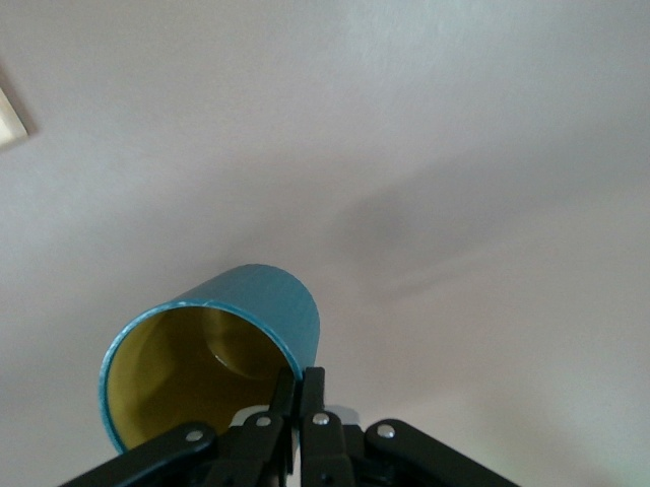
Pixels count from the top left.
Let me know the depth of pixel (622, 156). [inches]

roughly 12.6 in

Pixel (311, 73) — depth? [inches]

roughly 11.8 in

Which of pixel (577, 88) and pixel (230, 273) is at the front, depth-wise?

pixel (230, 273)

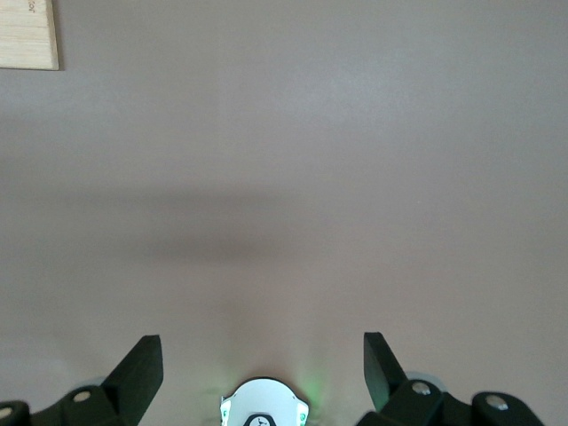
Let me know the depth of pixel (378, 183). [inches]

roughly 24.3 in

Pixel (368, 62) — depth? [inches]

roughly 22.5 in

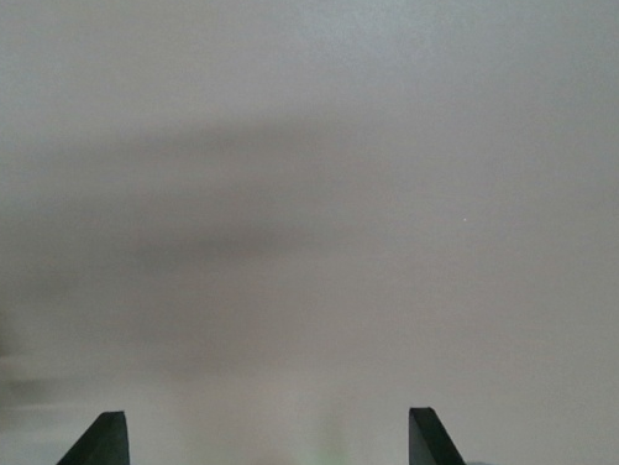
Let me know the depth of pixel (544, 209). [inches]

roughly 20.6 in

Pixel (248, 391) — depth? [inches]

roughly 23.7 in

